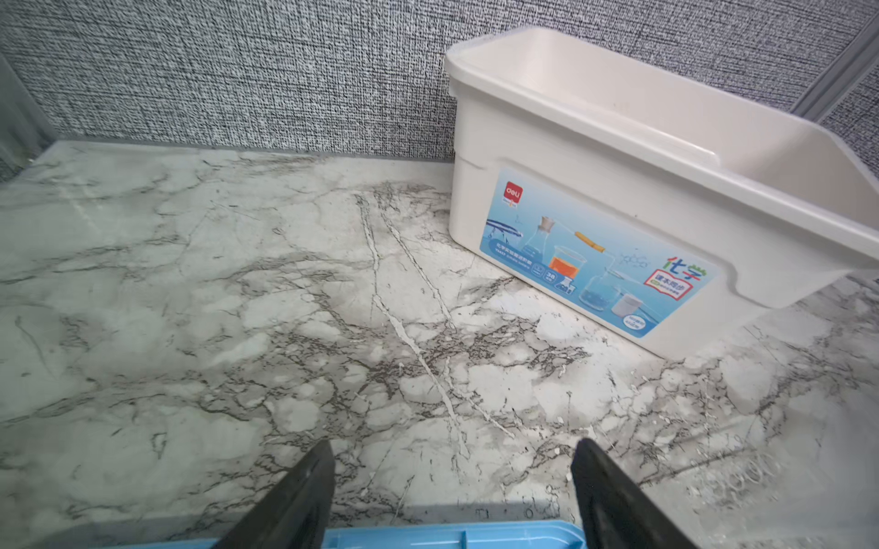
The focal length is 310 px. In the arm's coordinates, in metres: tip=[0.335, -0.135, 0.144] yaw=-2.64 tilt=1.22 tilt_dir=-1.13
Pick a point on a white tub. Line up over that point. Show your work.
White tub: at (618, 190)
Where the gripper would land: (415, 522)
Offset right in the image ~ 0.126 m
Offset up in the image ~ 0.171 m
Image right, in the arm's axes = (cos(yaw), sin(yaw)) = (cos(-2.64), sin(-2.64)) = (-0.877, -0.481)
Image up, in the arm's axes = (-sin(yaw), cos(yaw)) = (0.481, -0.877)
Move = offset right * image right + offset up * image up = 0.126 * (-0.877, -0.481) + 0.171 * (0.481, -0.877) = (-0.028, -0.211) m
New position = tip + move = (0.335, -0.135) + (-0.028, -0.211) = (0.307, -0.346) m
Length of the move = sqrt((-0.028)**2 + (-0.211)**2) = 0.213 m
Lined up before the move (within 0.02 m)? 0.213 >= 0.02, so no
